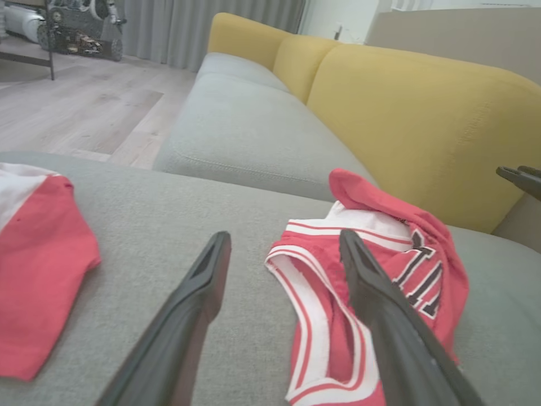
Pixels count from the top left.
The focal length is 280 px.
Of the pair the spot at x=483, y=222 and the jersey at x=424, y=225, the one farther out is the spot at x=483, y=222.
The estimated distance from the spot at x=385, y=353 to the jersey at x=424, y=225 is 266 millimeters.
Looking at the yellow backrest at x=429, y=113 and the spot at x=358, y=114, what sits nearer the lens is the yellow backrest at x=429, y=113.
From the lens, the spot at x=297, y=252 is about 258 millimeters away.
